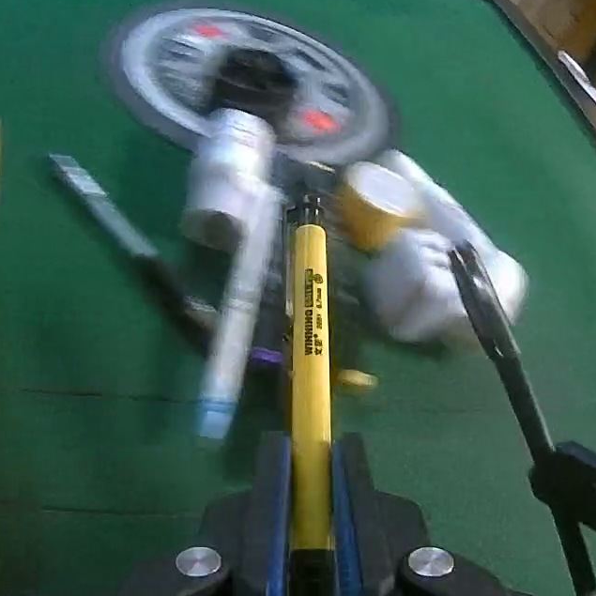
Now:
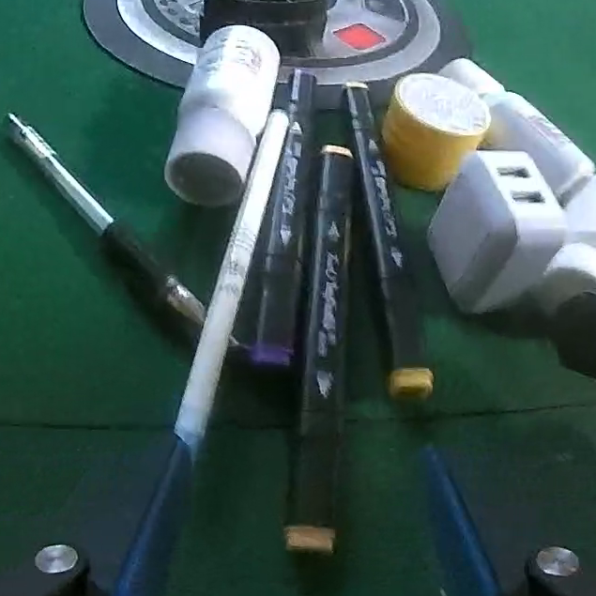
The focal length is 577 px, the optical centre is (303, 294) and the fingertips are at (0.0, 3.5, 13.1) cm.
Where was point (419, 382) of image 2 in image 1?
[356, 380]
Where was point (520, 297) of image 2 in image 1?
[427, 332]
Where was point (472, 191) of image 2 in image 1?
[400, 257]
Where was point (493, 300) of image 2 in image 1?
[408, 331]
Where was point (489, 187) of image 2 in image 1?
[412, 255]
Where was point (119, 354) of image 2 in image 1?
[150, 348]
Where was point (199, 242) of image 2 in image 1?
[207, 271]
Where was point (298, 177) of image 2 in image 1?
[280, 235]
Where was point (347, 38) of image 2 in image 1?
[310, 121]
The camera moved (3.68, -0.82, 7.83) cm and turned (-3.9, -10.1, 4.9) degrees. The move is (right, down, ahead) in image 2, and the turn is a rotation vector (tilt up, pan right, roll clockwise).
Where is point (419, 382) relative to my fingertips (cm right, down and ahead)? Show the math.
Same point in image 1: (356, 380)
Lens distortion: small
Without the rotation = (356, 380) rotated by (3.9, 10.1, -4.9) degrees = (466, 333)
Shift in y = 333 - 382 = -49 px
Pixels from centre = 333 - 294 = 39 px
Depth = (focal length * move down - pixels from centre * move ahead) / shift = (577 * (-0.82) - 39 * 7.83) / (-49) = (-473.14 - 305.37) / (-49) = -778.51 / (-49) = 15.9 cm
Right of the camera = (x - centre x) * depth / focal length = (419 - 303) * 15.9 / 577 = 3.2 cm
Down from the camera = (y - centre y) * depth / focal length = (382 - 294) * 15.9 / 577 = 2.4 cm
From the fingertips = (right, down, depth) - fingertips = (3.2, 2.4, 15.9) - (0.0, 3.5, 13.1) = (3.2, -1.1, 2.8) cm
Would the fingertips close on that exact spot? no
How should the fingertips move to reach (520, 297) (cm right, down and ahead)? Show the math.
Same point in image 1: (427, 332)
Lens distortion: too large to triangulate
Depth by eye ~ 19.0 cm
Right of the camera ~ 7.5 cm
Down from the camera ~ 0.1 cm
From the fingertips = (right, down, depth) - fingertips = (7.5, 0.1, 19.0) - (0.0, 3.5, 13.1) = (7.5, -3.4, 5.9) cm
Would the fingertips close on that exact spot? no
